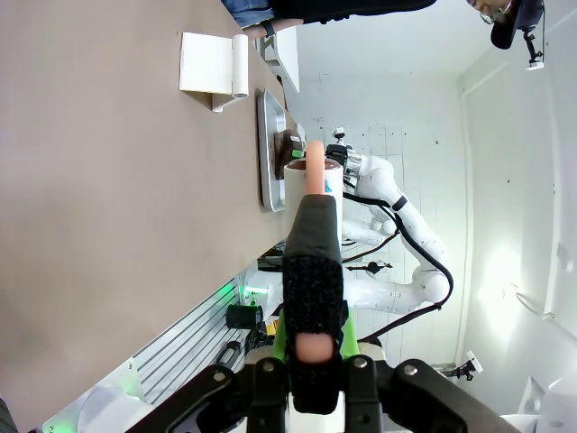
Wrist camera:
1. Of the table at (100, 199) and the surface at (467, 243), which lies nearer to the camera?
the table at (100, 199)
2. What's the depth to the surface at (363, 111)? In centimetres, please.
377.4cm
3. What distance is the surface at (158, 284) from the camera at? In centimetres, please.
39.5cm
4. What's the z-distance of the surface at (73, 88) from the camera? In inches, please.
9.6in
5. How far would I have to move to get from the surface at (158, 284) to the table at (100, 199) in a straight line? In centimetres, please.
14.6cm
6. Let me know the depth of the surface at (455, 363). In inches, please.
143.5in
